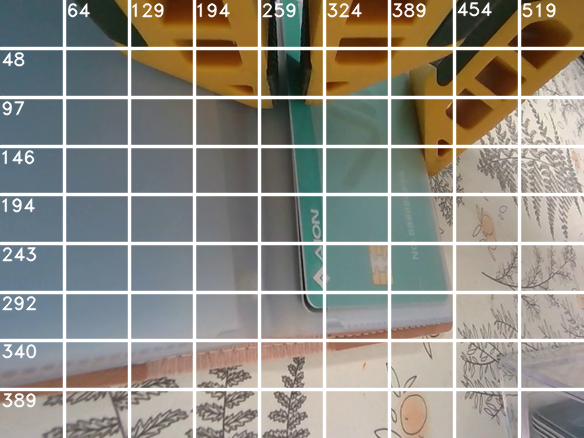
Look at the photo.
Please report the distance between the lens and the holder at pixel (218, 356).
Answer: 7.7 centimeters.
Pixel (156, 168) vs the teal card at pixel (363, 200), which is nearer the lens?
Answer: Pixel (156, 168).
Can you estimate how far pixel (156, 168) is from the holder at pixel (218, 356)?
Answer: 4.2 centimeters.
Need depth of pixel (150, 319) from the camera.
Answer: 6.6 centimeters.
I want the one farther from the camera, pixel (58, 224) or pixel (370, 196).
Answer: Pixel (370, 196).
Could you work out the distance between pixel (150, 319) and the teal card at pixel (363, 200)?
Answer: 6.1 centimeters.
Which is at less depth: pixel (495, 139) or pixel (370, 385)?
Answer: Pixel (370, 385).
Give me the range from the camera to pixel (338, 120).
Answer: 10.1 centimeters.
